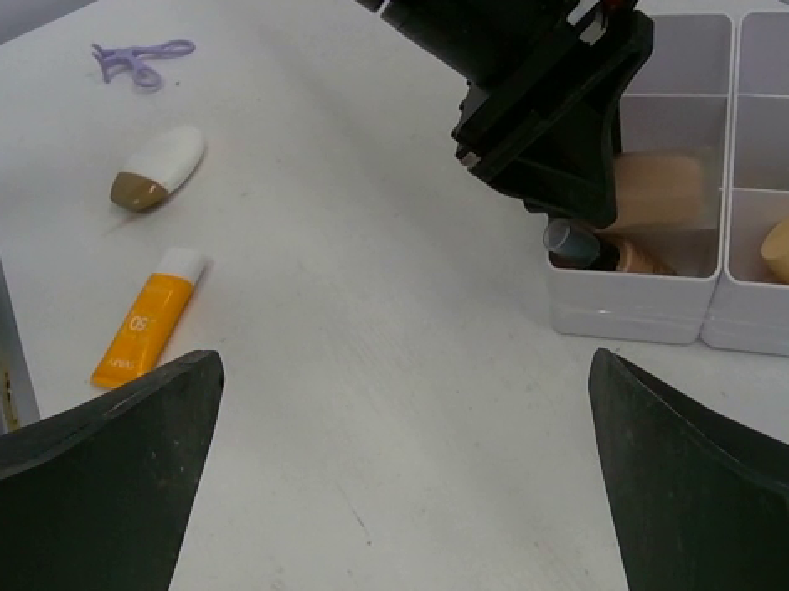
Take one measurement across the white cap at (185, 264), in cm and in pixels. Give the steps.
Physical span ~ 3.2 cm
Edges: (164, 258), (203, 270)
Span in pixels = sqrt((203 - 164)**2 + (270 - 258)**2) = 41 px
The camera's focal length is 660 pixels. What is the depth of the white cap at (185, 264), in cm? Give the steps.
Depth = focal length * physical span / span in pixels = 660 * 3.2 / 41 = 51.5 cm
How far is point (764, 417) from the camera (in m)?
0.373
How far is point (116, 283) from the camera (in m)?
0.516
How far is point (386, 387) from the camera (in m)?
0.424
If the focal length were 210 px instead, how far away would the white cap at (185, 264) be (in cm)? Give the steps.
Depth = focal length * physical span / span in pixels = 210 * 3.2 / 41 = 16.4 cm
